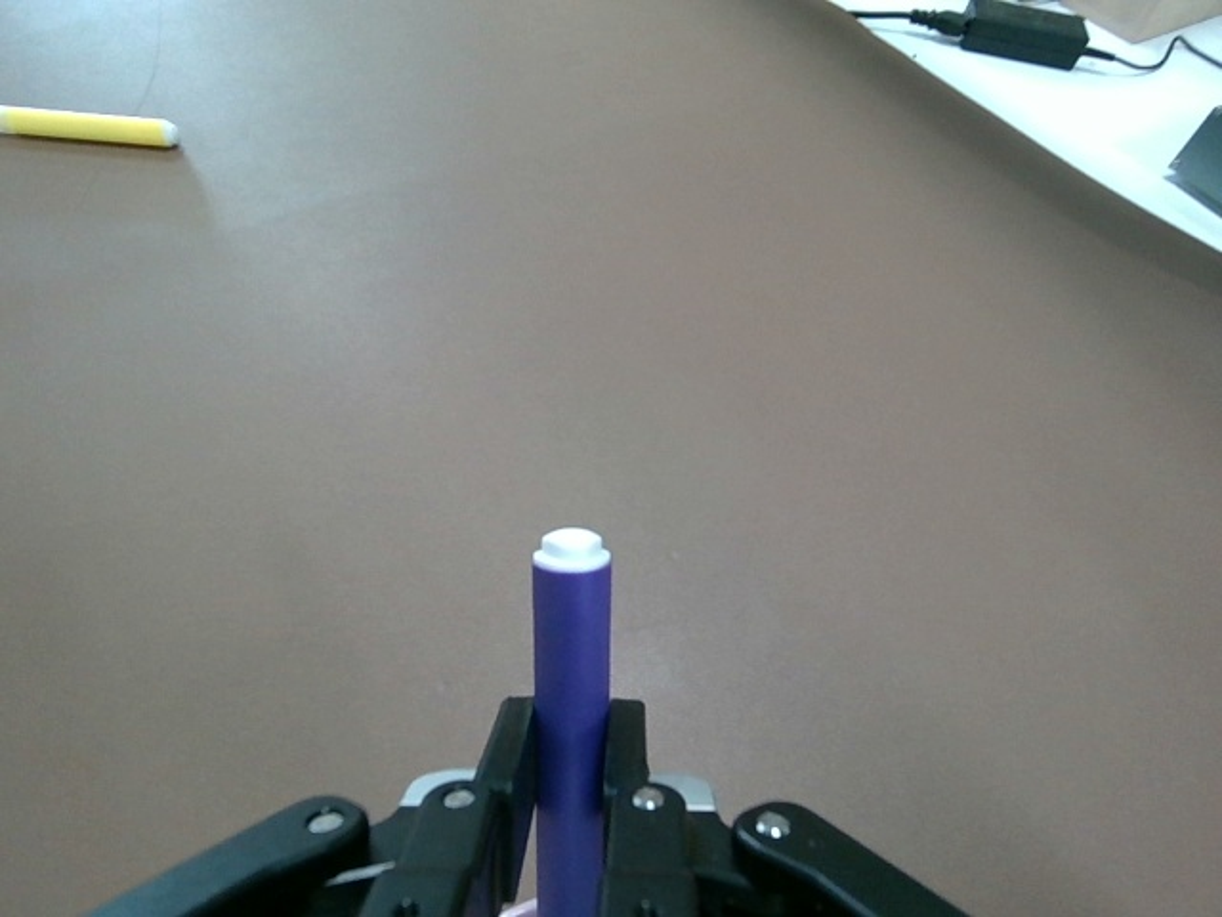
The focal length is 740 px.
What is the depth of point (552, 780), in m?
0.146
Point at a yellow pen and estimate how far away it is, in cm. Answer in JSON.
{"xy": [35, 123], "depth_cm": 44.5}
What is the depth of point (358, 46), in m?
0.545
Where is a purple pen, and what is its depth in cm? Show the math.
Location: (569, 562)
Opposite edges: (537, 723), (606, 723)
Span in pixels = 606 − 537 = 69 px
Physical span ≈ 1.3 cm
Depth = focal length × physical span / span in pixels = 740 × 1.3 / 69 = 13.9 cm
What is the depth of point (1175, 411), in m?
0.405
